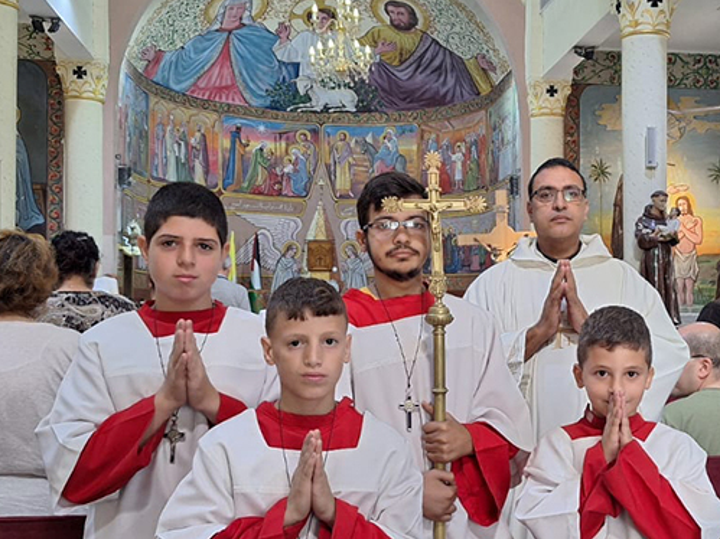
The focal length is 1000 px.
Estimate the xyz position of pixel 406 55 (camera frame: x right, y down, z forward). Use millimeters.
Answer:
(951, -4390, 20487)

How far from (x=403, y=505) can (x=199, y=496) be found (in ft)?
1.57

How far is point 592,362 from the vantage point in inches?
108

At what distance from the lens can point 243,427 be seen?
7.69 feet

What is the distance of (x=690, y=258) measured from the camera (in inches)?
635

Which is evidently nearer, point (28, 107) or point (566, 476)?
point (566, 476)

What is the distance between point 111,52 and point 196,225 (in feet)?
47.5

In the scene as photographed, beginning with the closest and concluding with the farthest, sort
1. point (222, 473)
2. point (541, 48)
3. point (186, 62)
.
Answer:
point (222, 473)
point (541, 48)
point (186, 62)

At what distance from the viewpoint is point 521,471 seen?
9.81ft

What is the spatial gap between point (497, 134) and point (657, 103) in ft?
27.2

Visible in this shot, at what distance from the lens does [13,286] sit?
10.3 ft

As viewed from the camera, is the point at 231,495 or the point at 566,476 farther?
the point at 566,476

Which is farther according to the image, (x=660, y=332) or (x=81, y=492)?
(x=660, y=332)

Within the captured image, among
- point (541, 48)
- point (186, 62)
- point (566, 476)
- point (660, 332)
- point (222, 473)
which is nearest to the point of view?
point (222, 473)

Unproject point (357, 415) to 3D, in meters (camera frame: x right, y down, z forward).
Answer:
(-0.01, 0.36, 2.43)

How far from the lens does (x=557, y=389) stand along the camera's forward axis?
12.0ft

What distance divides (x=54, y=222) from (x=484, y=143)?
332 inches

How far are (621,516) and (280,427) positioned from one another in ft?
3.31

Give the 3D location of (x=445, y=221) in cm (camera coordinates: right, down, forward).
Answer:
(169, -96, 1968)

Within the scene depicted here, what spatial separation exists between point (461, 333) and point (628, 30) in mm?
9069

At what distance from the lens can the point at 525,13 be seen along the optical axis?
54.1 ft

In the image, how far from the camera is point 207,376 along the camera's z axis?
243 cm

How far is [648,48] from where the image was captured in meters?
10.9
